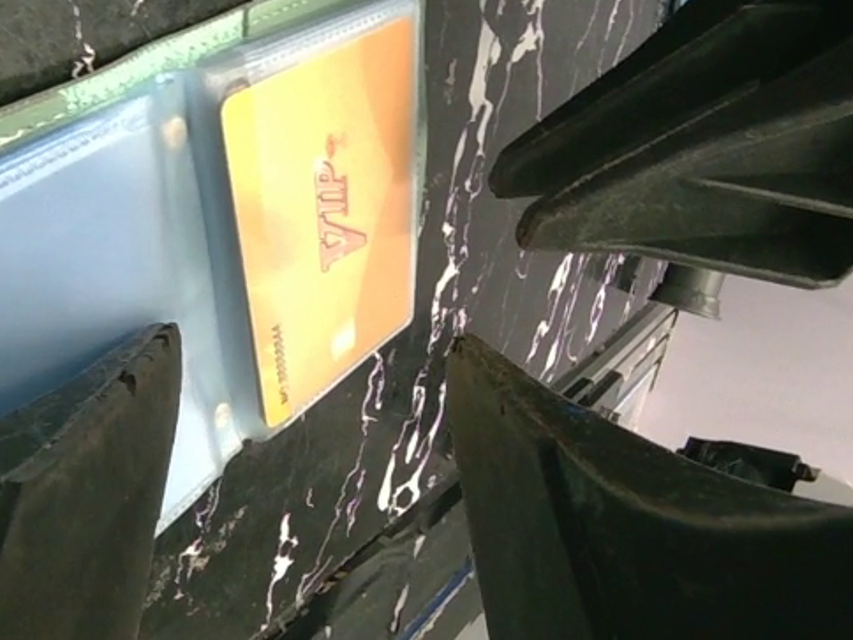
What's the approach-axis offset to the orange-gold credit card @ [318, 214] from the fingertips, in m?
0.030 meters

